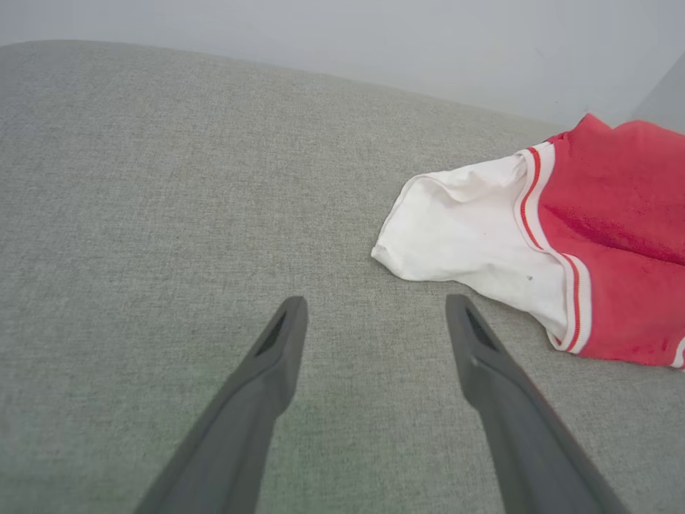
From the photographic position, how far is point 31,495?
0.14 m

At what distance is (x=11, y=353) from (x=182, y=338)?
2.77 inches

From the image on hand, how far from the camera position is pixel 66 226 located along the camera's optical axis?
19.5 centimetres

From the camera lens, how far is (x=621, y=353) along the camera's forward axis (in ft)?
0.61

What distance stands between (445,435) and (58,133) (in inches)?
11.38

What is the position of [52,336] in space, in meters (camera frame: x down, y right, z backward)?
(0.035, -0.127, -0.166)

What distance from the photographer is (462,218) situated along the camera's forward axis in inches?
8.51

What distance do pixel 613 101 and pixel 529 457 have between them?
2.463 feet

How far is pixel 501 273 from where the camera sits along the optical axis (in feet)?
0.64

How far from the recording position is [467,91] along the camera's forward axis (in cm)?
53.8

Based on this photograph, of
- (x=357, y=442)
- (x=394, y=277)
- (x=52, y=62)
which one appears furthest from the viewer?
(x=52, y=62)

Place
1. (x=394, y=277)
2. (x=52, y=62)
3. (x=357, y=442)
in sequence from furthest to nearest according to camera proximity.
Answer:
(x=52, y=62) → (x=394, y=277) → (x=357, y=442)

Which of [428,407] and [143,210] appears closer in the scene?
[428,407]

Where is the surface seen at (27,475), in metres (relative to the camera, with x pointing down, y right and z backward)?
(0.082, -0.118, -0.139)

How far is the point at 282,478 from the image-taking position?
0.15 m

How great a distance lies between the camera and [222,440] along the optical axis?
68mm

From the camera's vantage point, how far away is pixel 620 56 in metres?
0.50

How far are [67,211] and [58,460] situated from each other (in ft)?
0.41

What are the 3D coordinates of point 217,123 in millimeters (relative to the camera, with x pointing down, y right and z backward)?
(-95, -88, -257)

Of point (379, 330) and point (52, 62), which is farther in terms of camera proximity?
point (52, 62)

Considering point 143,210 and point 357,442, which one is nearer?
point 357,442

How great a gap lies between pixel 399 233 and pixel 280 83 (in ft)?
0.61

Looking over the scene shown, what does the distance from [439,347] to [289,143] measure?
0.17 metres
